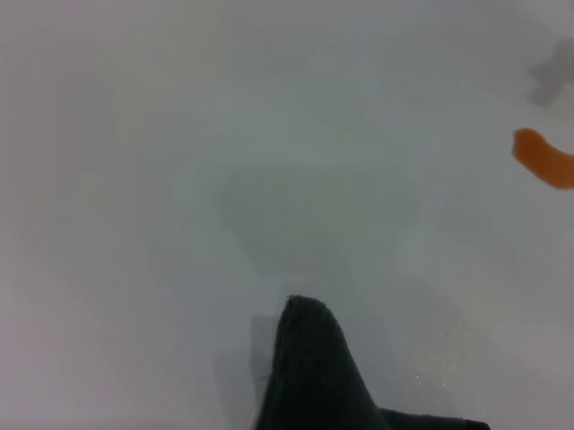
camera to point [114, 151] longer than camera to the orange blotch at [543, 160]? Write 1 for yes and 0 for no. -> 0
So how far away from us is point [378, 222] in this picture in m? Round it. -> 0.28
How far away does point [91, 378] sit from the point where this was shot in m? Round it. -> 0.20
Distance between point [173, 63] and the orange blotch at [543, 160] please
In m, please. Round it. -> 0.23
